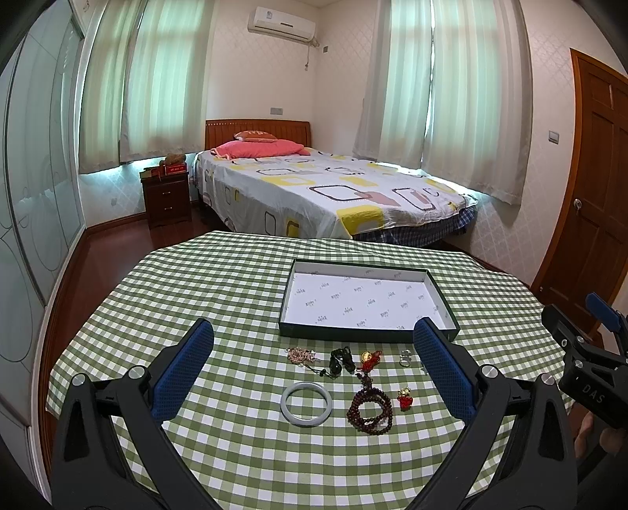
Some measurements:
shallower of the green checked tablecloth at 235,282 and the gold-and-red knotted charm at 369,359 - the gold-and-red knotted charm
farther from lens, the shallow dark-walled box at 367,335 or the small red-and-gold charm at 404,398 - the shallow dark-walled box
which nearer the surface at 355,142 or the surface at 262,279 - the surface at 262,279
depth to the surface at 415,275 - 22 inches
viewer distance to the surface at 270,117 - 101 inches
